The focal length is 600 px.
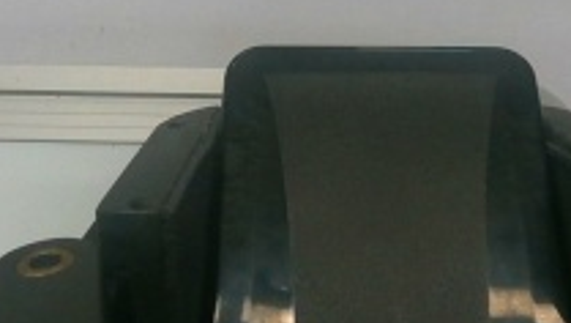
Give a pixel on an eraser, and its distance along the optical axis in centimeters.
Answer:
(383, 242), 7.8 centimeters

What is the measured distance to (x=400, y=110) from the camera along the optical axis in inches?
3.46

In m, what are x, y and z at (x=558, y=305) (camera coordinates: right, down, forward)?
(0.035, 0.019, 0.074)

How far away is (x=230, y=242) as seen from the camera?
3.18 inches

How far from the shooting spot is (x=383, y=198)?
0.081 m

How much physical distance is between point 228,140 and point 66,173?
49 millimetres

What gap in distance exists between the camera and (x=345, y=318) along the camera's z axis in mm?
73

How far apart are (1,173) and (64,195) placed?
0.55 inches

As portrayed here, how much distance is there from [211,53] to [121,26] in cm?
2.4

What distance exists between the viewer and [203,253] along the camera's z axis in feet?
0.266

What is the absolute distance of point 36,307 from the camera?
62mm

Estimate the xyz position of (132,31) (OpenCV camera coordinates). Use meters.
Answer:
(-0.037, -0.032, 0.147)

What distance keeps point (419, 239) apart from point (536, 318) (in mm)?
18

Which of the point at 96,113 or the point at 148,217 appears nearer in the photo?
the point at 148,217

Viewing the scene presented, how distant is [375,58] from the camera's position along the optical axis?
9.3cm

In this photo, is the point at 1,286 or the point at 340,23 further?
the point at 340,23

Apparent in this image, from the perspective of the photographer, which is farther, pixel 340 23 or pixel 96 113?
pixel 340 23

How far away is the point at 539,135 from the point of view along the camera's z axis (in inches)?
3.38
